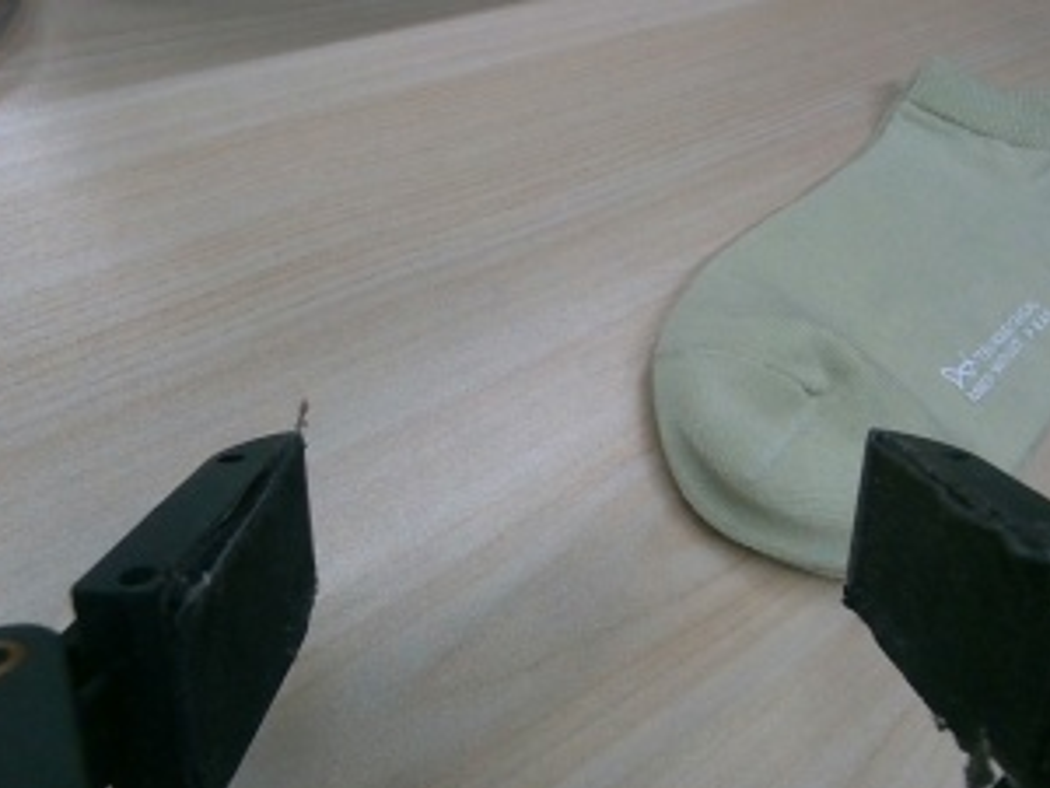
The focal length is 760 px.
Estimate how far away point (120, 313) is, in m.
0.14
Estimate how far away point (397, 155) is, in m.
0.17
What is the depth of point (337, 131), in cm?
17.4
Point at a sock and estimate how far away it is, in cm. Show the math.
Position in the image: (908, 306)
Opposite edges: (801, 201), (1039, 439)
Size in the image = sqrt((1039 - 801)^2 + (439 - 201)^2) = 337 px
True size: about 8.0 cm
Distance from the camera = focal length * true size / size in the image = 760 * 8.0 / 337 = 18.0 cm
